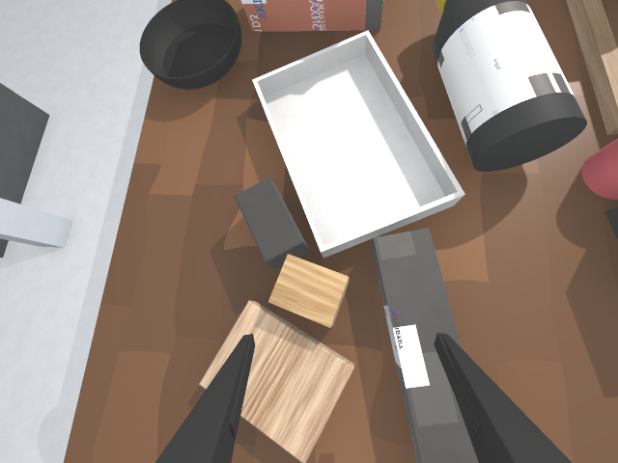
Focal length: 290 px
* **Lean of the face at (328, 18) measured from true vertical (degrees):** 0
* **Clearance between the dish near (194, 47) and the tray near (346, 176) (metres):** 0.031
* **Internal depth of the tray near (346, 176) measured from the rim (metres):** 0.017
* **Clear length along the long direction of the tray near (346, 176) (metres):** 0.138
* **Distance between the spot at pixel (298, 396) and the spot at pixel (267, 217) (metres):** 0.107
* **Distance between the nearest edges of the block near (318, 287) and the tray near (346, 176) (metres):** 0.009
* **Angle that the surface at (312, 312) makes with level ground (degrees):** 0
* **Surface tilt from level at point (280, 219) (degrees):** 0
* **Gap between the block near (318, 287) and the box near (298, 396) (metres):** 0.007
